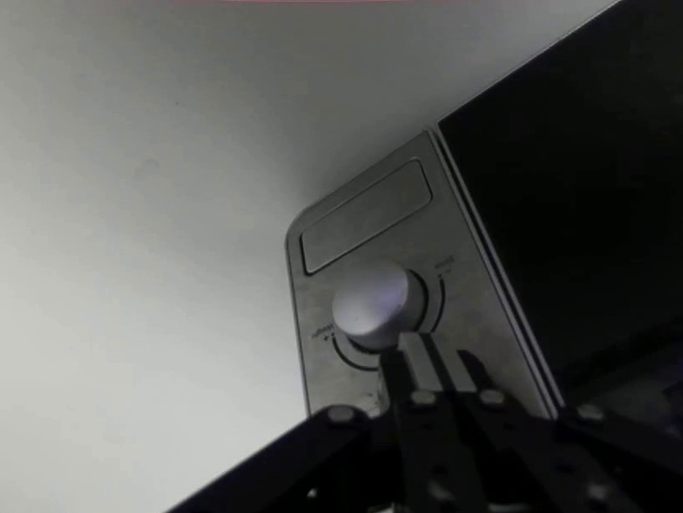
- Is the round silver knob located at (375,303) more than 0.08 metres wide, edge to edge?
(A) Yes
(B) No
- (B) No
- Which is nearer in depth, the flat rectangular button located at (366,218) or the round silver knob located at (375,303)?
(A) the round silver knob
(B) the flat rectangular button
- (A) the round silver knob
- longest dimension the flat rectangular button located at (366,218)
(A) 0.086 metres
(B) 0.059 metres
- (B) 0.059 metres
- So how far is the round silver knob located at (375,303) from the flat rectangular button located at (366,218)?
(A) 0.024 metres
(B) 0.103 metres
(C) 0.050 metres
(D) 0.012 metres
- (C) 0.050 metres
